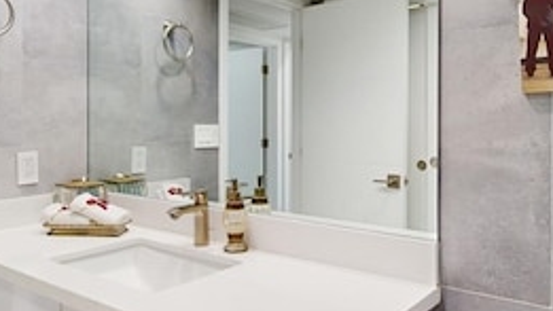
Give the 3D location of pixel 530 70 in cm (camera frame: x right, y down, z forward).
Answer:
(57, -20, 117)

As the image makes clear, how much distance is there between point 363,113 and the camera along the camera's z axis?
159 cm

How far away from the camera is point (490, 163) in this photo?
1258 millimetres

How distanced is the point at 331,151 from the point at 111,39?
116 centimetres

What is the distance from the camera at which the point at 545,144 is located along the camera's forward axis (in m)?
1.18

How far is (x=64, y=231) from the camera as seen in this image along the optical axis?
1922 mm

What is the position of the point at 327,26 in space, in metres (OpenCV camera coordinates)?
(0.16, -0.42, 1.65)

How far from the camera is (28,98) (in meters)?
2.06

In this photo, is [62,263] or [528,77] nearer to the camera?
[528,77]

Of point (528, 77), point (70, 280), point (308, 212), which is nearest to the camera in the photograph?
point (528, 77)

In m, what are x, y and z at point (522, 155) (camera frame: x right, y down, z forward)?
(0.57, 0.00, 1.21)

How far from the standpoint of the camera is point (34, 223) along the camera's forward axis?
6.86ft

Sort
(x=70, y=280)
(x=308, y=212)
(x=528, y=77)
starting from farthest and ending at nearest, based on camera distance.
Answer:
(x=308, y=212), (x=70, y=280), (x=528, y=77)

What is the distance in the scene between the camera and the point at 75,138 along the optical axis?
224 centimetres

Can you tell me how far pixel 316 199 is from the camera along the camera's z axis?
1655 millimetres

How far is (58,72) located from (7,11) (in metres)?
0.31

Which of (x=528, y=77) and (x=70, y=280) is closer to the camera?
(x=528, y=77)

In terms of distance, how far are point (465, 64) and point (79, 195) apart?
5.01ft

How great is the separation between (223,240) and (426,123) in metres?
0.81

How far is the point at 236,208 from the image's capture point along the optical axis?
65.8 inches

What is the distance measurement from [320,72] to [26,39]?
1200 millimetres

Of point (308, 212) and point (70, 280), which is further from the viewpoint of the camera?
point (308, 212)

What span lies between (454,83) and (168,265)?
3.63 feet
